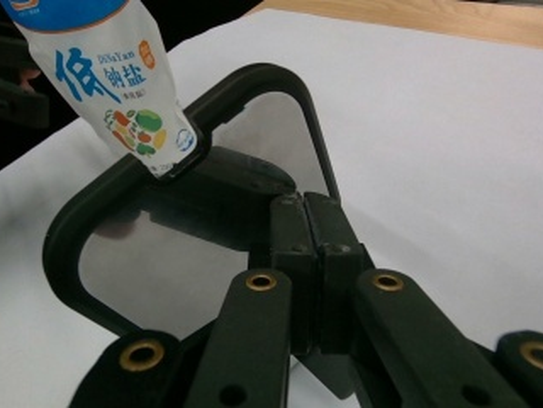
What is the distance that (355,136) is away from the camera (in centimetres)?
29.2

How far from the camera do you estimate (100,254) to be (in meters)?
0.118

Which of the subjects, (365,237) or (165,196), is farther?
(365,237)

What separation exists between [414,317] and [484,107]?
26.1cm

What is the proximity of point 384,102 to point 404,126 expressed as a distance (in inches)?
1.44

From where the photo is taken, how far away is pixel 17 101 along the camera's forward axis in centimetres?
26.9

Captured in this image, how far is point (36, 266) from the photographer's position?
0.319 metres

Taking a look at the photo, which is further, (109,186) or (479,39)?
(479,39)

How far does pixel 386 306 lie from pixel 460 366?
0.015 meters

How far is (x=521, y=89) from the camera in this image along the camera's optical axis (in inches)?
10.56

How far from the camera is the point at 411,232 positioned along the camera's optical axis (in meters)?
0.224

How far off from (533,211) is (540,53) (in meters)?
0.157

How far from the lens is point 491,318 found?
7.12 inches

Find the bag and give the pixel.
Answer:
(112,84)

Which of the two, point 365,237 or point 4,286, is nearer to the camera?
point 365,237

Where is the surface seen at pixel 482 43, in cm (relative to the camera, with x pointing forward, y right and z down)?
(31.4, 18.2, -13.8)

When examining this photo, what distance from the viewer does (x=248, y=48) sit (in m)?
0.450

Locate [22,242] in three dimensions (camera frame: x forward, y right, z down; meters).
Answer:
(0.346, -0.234, 0.036)
